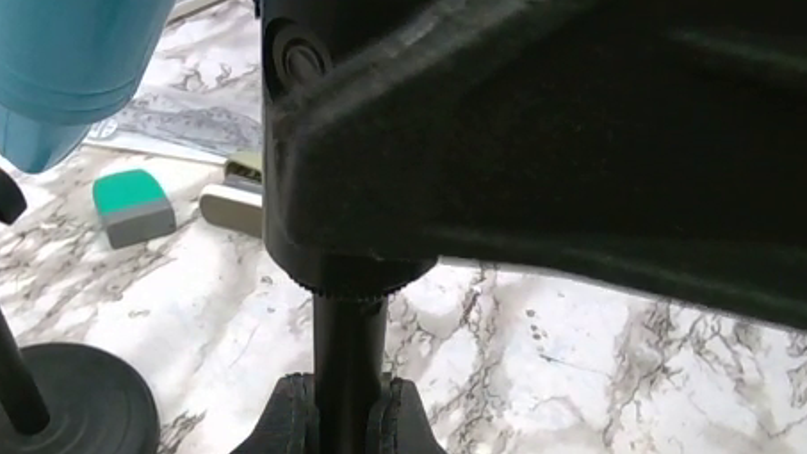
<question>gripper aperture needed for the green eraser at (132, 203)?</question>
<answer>Around 1.6 inches, I'd say.</answer>
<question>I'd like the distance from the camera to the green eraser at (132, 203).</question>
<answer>I'd say 17.5 inches.</answer>
